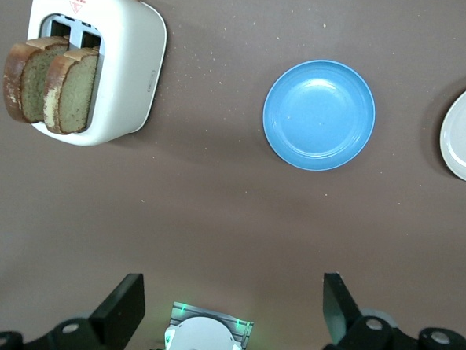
- Is 30 inches more than the distance from the fingertips to the blue plate seen at (319, 114)? (Y/N)
- Y
- Is 40 inches more than the distance from the fingertips to the white toaster seen at (130, 59)? (Y/N)
- Y
